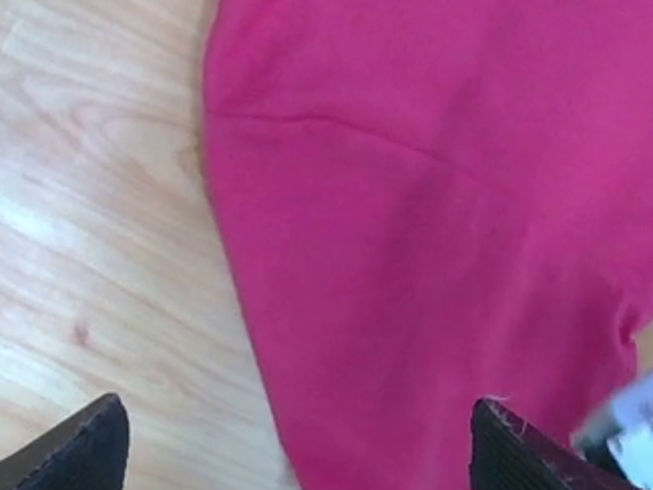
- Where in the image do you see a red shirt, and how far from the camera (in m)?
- <551, 123>, 0.328 m
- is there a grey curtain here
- no
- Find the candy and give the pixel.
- No candy in view, so I can't say.
